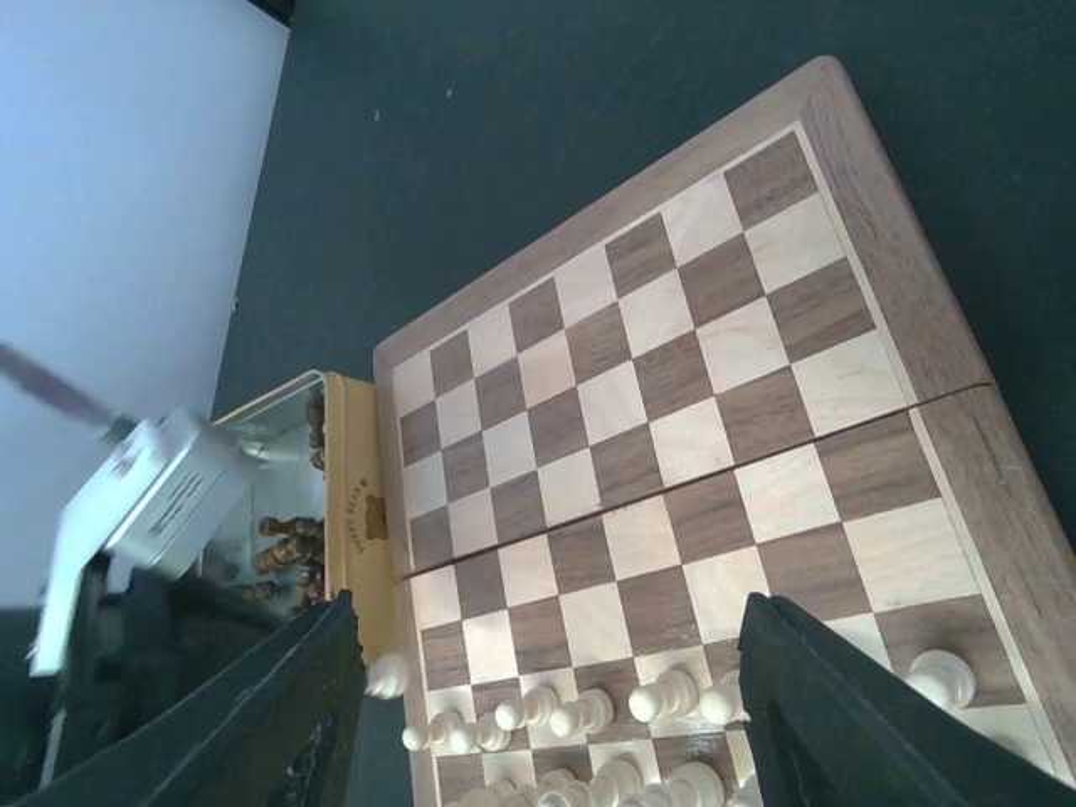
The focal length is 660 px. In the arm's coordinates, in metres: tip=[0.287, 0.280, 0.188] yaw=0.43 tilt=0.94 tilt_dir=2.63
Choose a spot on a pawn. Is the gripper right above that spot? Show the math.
Pawn: pixel (589, 715)
Going straight down, the gripper lands at: (848, 604)
Gap right in the image: about -0.096 m
Gap up in the image: about -0.043 m
Image right, in the arm's axes = (cos(yaw), sin(yaw)) = (cos(0.43), sin(0.43)) = (0.909, 0.417)
Image up, in the arm's axes = (-sin(yaw), cos(yaw)) = (-0.417, 0.909)
Move = gap right * image right + gap up * image up = -0.096 * (0.909, 0.417) + (-0.043) * (-0.417, 0.909) = (-0.069, -0.079) m
Target = tip + move = (0.287, 0.280) + (-0.069, -0.079) = (0.218, 0.201) m
Distance to move = sqrt((-0.069)^2 + (-0.079)^2) = 0.105 m
Lined up (within 0.02 m)? 0.105 >= 0.02, so no
